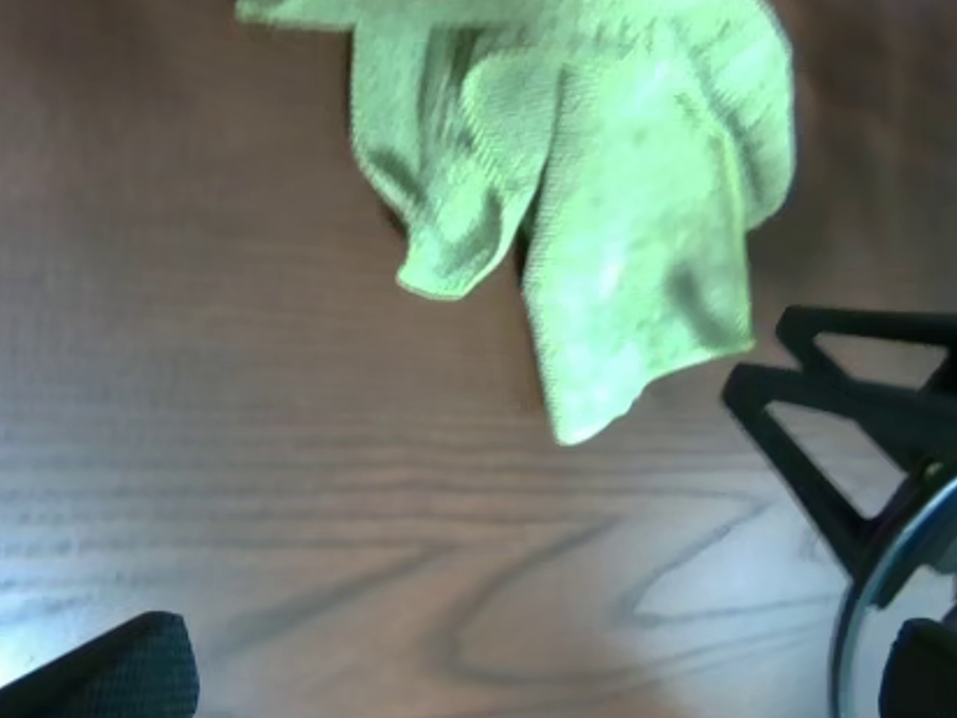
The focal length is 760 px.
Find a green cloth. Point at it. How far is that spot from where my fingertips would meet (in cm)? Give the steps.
Where the fingertips would meet: pixel (523, 655), depth ≈ 9.5 cm
Green cloth: pixel (574, 91), depth ≈ 22.3 cm
Ahead = object depth − fingertip depth = 22.3 − 9.5 = 12.8 cm
Right of the fingertips ≈ 1.4 cm
Down from the fingertips ≈ -12.1 cm
Straight-line distance = √(ahead² + right² + down²) = √(12.8² + 1.4² + (-12.1)²) = 17.7 cm
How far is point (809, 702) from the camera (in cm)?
47.4
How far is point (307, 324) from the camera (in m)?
0.234
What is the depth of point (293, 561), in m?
0.249
